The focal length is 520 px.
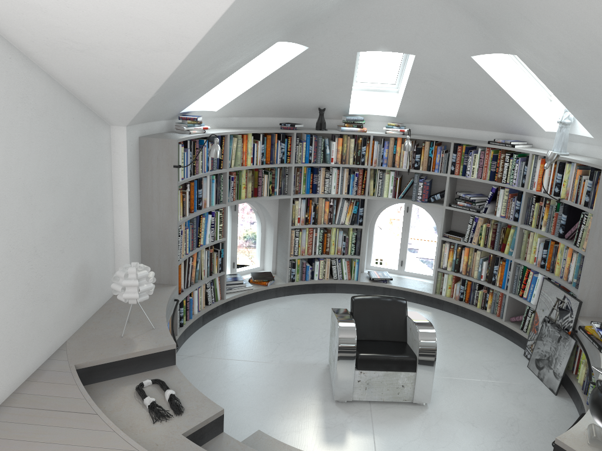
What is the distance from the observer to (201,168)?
17.0ft

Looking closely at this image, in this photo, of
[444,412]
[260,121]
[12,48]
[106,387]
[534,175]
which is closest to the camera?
[12,48]

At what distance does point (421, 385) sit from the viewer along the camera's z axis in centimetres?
435

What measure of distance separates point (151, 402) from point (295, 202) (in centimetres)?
332

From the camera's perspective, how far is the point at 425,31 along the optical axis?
4744mm

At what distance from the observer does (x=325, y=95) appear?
589 centimetres

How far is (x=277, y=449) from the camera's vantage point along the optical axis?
354cm

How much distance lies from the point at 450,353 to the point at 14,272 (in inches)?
160

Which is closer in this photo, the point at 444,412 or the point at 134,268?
the point at 134,268

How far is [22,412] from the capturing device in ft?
9.75

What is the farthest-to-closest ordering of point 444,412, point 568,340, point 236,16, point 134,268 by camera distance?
point 568,340 > point 444,412 > point 134,268 > point 236,16

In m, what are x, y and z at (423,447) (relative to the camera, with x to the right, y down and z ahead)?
(0.92, 1.78, 3.91)

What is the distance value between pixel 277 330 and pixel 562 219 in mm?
3064

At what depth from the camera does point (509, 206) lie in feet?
18.4

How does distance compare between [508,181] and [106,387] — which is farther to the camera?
[508,181]

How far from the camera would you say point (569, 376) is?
4.72 meters

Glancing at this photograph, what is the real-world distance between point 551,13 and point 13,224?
338cm

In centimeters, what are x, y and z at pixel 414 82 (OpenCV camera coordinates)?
(121, -136, 555)

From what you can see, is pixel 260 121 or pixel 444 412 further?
pixel 260 121

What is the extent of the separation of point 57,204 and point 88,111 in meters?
0.78

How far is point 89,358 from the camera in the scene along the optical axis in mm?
3563

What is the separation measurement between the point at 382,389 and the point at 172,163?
2644mm

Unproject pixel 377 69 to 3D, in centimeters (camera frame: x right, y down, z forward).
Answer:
(273, -503, 1858)
